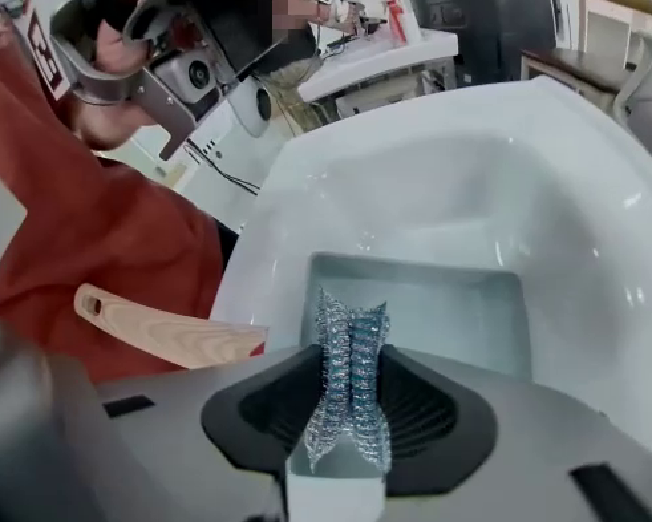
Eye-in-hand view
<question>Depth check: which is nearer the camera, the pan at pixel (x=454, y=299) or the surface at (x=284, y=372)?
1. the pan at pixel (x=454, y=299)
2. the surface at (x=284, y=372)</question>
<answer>2</answer>
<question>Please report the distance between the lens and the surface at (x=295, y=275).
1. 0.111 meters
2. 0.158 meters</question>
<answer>2</answer>
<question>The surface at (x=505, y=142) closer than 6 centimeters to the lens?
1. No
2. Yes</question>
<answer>1</answer>
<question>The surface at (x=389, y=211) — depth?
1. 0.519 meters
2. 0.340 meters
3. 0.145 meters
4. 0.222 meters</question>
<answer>4</answer>
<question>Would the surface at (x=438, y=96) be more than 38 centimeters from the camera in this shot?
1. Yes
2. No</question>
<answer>2</answer>
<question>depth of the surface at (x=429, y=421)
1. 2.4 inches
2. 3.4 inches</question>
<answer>1</answer>
